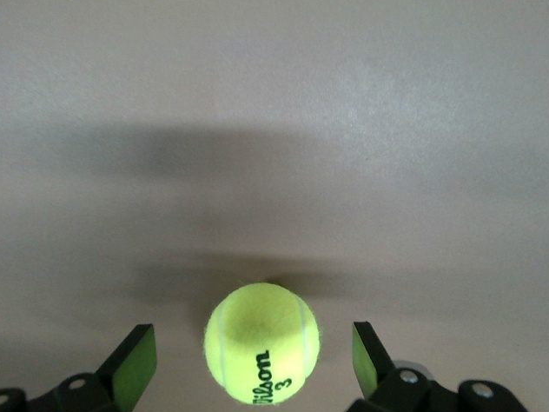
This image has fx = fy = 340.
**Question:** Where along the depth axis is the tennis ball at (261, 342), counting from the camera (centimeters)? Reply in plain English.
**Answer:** The depth of the tennis ball at (261, 342) is 17.5 centimeters.

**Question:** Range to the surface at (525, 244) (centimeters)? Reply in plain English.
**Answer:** Seen from the camera, the surface at (525, 244) lies at a depth of 21.7 centimeters.

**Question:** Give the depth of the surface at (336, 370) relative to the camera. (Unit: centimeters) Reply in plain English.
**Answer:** The camera sees the surface at (336, 370) at a depth of 23.8 centimeters.

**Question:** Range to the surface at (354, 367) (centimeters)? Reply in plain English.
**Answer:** The camera sees the surface at (354, 367) at a depth of 14.6 centimeters.

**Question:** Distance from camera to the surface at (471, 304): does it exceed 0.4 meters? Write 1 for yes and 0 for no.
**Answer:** 0

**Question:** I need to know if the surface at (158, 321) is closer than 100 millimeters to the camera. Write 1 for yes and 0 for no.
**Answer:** 0

